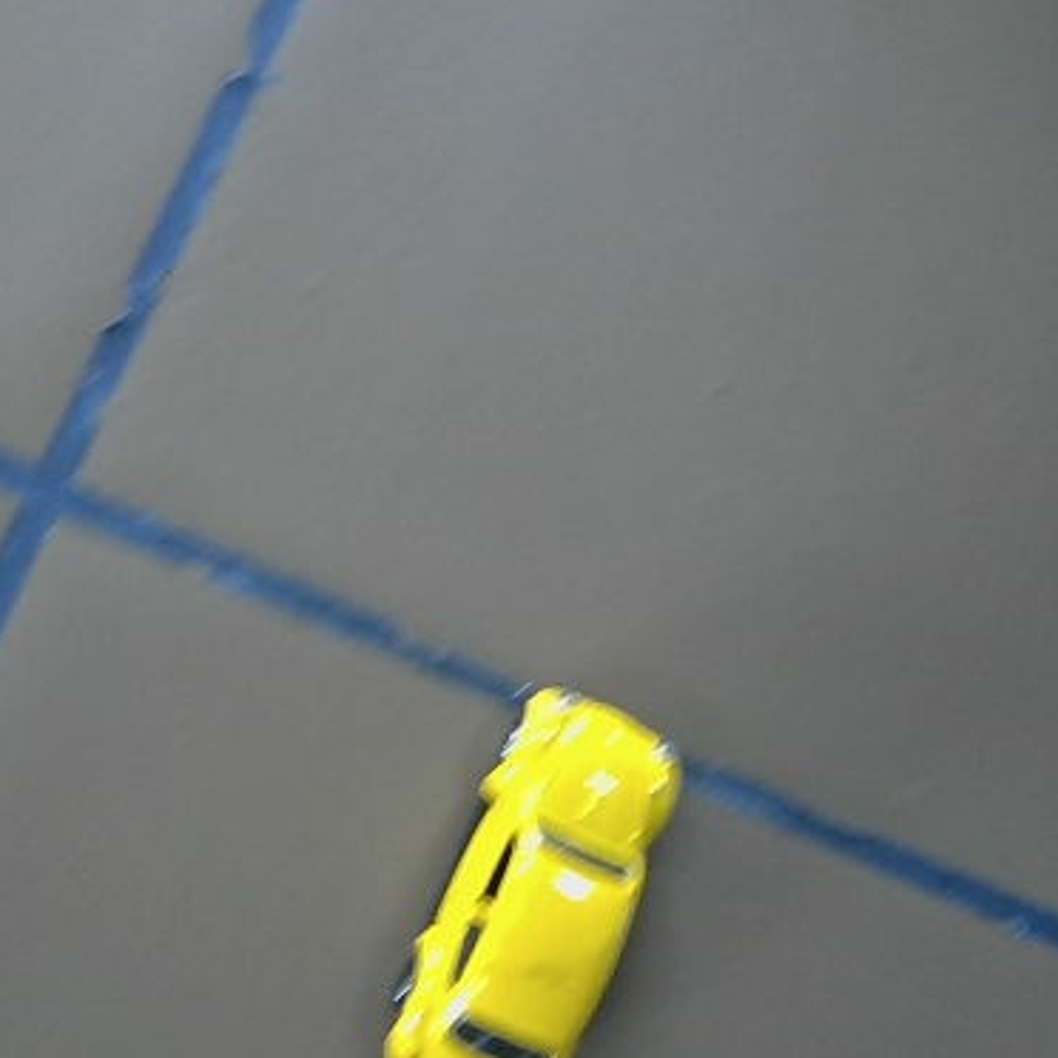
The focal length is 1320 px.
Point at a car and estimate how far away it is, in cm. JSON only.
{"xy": [499, 988], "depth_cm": 32.2}
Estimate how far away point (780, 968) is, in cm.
37.9
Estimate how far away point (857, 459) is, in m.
0.404
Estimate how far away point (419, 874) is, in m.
0.359
